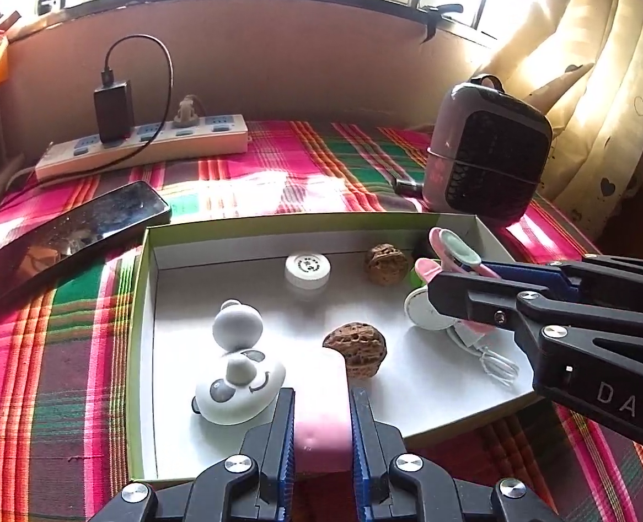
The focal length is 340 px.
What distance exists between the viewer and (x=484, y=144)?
0.258 metres

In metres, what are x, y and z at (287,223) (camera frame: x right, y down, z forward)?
(-0.022, -0.024, 0.213)

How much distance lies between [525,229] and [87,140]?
529 mm

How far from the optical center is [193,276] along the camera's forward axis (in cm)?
20.6

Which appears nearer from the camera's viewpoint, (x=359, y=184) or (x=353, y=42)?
(x=359, y=184)

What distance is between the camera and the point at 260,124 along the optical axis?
449 mm

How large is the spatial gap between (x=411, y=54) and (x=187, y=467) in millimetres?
617

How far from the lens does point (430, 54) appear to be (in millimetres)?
496

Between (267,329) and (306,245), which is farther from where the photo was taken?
(306,245)

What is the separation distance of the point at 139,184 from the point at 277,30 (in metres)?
0.329

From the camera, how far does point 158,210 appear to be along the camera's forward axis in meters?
0.244

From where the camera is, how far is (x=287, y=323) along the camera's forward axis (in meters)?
0.190

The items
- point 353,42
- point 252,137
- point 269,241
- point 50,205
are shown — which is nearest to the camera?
point 269,241

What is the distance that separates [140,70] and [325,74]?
0.924 ft

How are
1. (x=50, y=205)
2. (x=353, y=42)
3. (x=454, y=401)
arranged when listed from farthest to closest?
1. (x=353, y=42)
2. (x=50, y=205)
3. (x=454, y=401)

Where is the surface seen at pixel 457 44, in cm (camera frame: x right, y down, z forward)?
(24.1, -40.5, 49.2)

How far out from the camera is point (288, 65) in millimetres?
460

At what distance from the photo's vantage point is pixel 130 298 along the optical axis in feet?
0.618

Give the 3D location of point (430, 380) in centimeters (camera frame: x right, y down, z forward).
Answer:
(6.2, 6.5, 17.4)

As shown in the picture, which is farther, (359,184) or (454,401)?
(359,184)

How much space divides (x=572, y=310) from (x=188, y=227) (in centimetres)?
19.5

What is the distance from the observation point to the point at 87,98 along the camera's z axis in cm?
38.2

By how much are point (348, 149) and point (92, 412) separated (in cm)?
38.7
